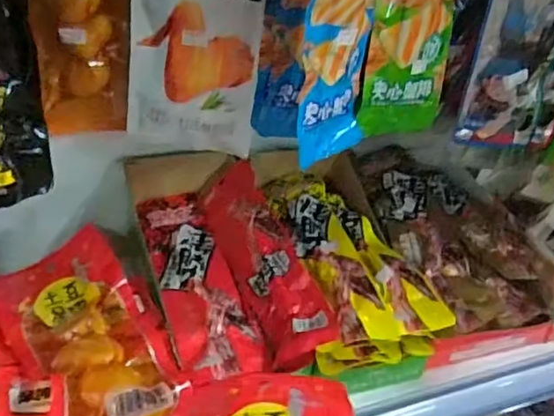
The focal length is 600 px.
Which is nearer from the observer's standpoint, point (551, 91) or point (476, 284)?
point (551, 91)

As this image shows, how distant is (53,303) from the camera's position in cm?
53.6

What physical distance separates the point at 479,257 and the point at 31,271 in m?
0.46

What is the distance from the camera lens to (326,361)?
53.9 cm

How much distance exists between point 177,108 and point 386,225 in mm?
279

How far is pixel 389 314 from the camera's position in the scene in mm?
543

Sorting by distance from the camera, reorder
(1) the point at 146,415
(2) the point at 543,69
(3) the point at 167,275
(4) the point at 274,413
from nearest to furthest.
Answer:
(4) the point at 274,413 < (1) the point at 146,415 < (2) the point at 543,69 < (3) the point at 167,275

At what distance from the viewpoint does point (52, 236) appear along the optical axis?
2.247 feet

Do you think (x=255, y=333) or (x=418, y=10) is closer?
(x=418, y=10)

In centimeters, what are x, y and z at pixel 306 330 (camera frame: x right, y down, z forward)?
(2.5, 10.6, 52.5)

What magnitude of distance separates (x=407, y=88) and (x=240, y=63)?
0.15 meters

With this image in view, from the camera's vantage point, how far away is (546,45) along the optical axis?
1.645 feet

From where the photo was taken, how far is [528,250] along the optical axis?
0.65 metres

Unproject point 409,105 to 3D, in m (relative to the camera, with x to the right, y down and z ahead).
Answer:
(0.119, -0.093, 0.540)

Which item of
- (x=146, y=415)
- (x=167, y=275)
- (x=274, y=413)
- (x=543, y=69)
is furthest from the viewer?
(x=167, y=275)

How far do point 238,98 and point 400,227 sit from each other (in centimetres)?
25.2

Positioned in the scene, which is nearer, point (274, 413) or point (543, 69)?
point (274, 413)

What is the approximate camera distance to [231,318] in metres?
0.56

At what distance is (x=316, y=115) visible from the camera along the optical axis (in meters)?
0.47

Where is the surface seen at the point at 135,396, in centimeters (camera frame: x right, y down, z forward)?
(-10.8, 14.3, 45.9)

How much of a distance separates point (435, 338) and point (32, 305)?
37.5cm

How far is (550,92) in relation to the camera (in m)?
0.54

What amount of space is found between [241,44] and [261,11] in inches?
1.26
